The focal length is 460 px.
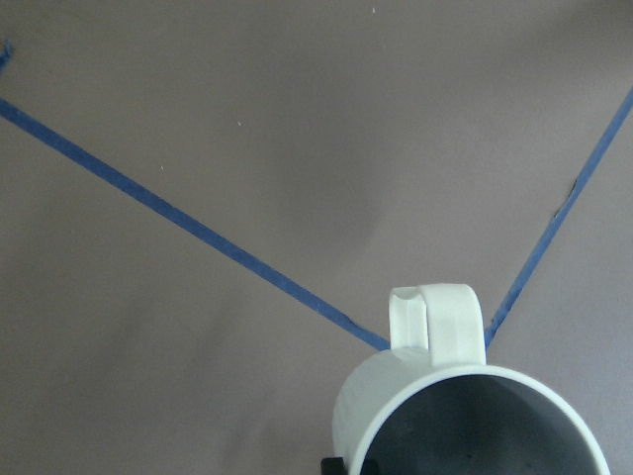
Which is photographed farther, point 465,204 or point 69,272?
point 465,204

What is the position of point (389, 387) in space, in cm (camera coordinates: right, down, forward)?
(2.4, 4.8, 15.1)

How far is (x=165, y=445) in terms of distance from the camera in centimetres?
33.9

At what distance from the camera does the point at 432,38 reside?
1.128ft

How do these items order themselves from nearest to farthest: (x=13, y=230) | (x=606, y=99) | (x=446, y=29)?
1. (x=13, y=230)
2. (x=446, y=29)
3. (x=606, y=99)

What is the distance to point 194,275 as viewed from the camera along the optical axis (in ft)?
1.09

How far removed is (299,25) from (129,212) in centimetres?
17.8

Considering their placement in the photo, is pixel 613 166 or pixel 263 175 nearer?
pixel 263 175

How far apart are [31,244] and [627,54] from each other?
18.79 inches

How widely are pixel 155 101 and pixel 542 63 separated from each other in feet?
0.97

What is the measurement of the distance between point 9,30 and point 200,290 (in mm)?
210

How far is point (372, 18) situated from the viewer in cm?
33.5

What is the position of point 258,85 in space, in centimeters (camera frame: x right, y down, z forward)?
(-4.1, -10.9, 32.6)

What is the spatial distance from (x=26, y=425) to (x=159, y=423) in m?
0.09

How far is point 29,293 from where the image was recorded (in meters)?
0.31

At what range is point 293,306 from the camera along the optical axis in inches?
13.62

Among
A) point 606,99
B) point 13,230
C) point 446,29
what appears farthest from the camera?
point 606,99

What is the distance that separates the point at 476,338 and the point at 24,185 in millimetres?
300

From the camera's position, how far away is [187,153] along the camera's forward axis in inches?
12.68

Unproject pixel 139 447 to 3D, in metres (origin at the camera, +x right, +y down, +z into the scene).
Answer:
(-0.130, 0.152, 0.336)

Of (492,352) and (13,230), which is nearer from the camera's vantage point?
(13,230)

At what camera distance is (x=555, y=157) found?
372 millimetres

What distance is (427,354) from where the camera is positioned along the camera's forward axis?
0.16 m
